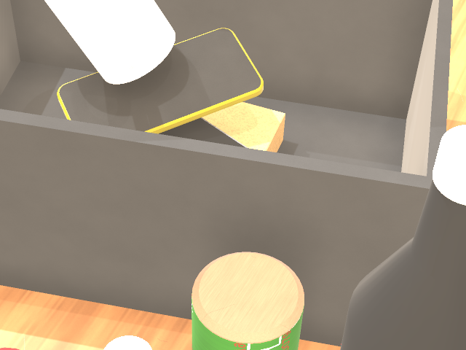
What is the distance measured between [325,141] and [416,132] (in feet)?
0.455

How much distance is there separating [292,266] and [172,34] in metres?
0.220

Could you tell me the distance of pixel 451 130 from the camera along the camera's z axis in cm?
37.9

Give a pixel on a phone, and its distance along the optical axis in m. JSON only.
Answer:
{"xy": [169, 87], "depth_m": 0.735}

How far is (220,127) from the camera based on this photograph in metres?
0.768

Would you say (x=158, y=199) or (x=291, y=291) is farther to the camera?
(x=158, y=199)

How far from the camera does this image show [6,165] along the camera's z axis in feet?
1.956

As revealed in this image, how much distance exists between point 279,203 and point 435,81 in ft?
0.441

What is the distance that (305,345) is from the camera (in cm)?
66.3

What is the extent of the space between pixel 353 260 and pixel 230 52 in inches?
9.22

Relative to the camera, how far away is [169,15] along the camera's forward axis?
2.628 feet

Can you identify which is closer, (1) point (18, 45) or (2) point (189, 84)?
(2) point (189, 84)

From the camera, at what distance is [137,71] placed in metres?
0.707

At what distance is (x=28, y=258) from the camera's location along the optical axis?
2.171 ft

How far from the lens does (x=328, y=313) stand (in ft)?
2.095

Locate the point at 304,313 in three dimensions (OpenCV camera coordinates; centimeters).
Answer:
(5.0, 9.6, 64.5)

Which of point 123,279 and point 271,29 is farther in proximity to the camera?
point 271,29

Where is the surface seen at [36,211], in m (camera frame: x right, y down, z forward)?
(-0.131, 0.024, 0.623)
